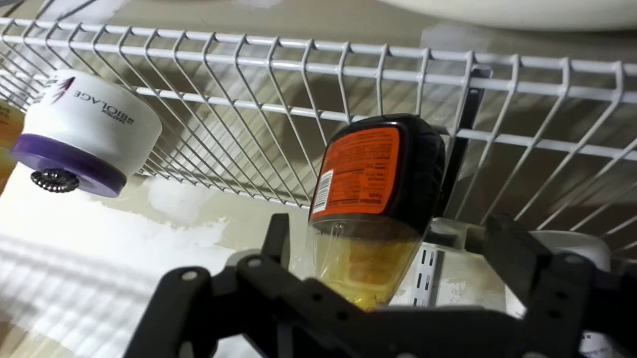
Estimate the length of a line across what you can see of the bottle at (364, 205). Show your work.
Real span ≈ 8.5 cm
Opposite edges: (314, 192), (429, 223)
Span in pixels = sqrt((429 - 314)^2 + (223 - 192)^2) = 119 px
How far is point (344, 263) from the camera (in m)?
0.242
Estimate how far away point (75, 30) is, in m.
0.298
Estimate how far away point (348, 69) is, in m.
0.227
